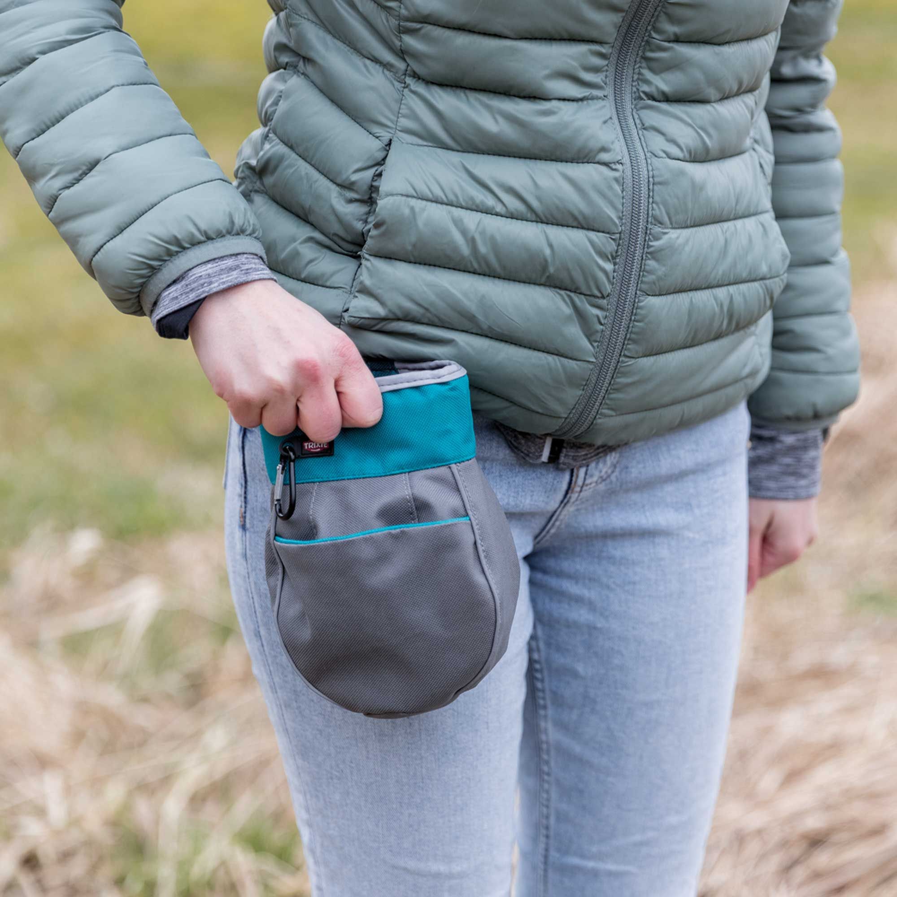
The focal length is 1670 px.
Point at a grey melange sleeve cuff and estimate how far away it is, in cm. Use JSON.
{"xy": [202, 287], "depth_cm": 79.3}
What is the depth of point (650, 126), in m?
0.847
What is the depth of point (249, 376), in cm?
78.2
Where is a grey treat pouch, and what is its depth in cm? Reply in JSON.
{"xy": [391, 550], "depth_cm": 81.1}
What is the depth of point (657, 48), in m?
0.838
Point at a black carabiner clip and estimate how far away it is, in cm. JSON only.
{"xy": [279, 481], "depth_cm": 82.0}
